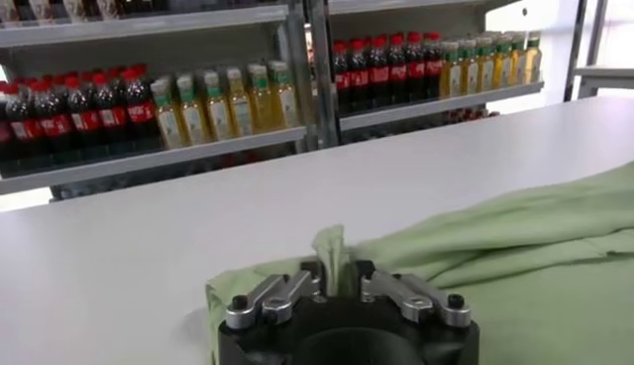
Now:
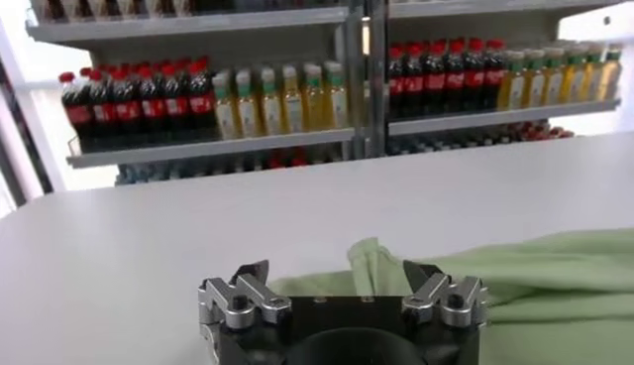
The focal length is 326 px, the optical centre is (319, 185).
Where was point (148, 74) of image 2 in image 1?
[76, 85]
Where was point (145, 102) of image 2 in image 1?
[75, 115]
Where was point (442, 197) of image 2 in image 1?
[397, 179]
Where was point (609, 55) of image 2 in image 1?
[530, 42]
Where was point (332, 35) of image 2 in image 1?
[275, 35]
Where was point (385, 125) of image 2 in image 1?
[336, 121]
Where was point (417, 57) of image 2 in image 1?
[360, 51]
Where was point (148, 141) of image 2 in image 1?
[83, 157]
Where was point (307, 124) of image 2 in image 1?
[257, 126]
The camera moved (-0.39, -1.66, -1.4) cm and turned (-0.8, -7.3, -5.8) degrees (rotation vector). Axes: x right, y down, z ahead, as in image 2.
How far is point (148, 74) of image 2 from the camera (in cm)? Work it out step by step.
Match in image 1: (76, 85)
Lens distortion: small
Corrected for the turn = (76, 85) rotated by (0.8, 7.3, 5.8) degrees = (145, 68)
Parallax in y = 68 - 74 = -6 px, too small to triangulate
Depth ~ 96.7 cm
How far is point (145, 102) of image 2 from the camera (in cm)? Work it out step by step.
Match in image 1: (75, 115)
Lens distortion: small
Corrected for the turn = (75, 115) rotated by (0.8, 7.3, 5.8) degrees = (141, 95)
Parallax in y = 95 - 102 = -7 px, too small to triangulate
Depth ~ 97.2 cm
